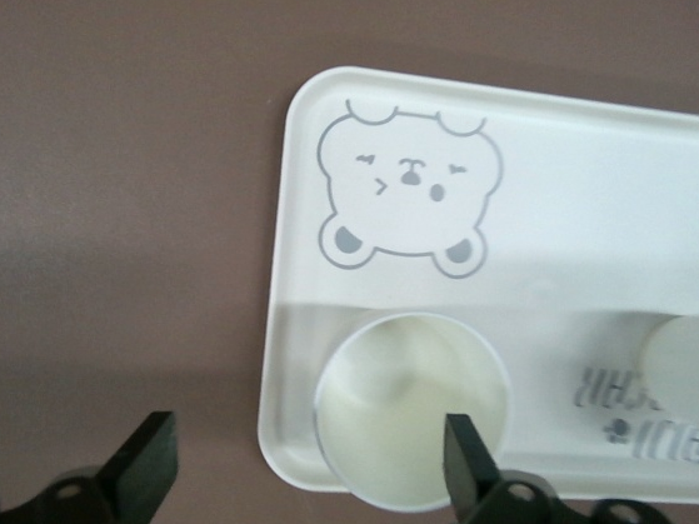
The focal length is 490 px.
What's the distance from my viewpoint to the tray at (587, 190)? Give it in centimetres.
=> 27.8 centimeters.
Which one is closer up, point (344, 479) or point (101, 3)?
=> Point (344, 479).
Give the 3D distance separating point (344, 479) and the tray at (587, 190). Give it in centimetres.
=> 20.9 centimeters.
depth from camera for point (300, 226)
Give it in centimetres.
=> 25.6 centimeters.
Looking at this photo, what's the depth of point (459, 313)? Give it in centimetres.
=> 27.0 centimeters.
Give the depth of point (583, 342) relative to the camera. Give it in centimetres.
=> 28.1 centimeters.
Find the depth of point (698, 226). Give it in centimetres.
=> 28.8 centimeters.
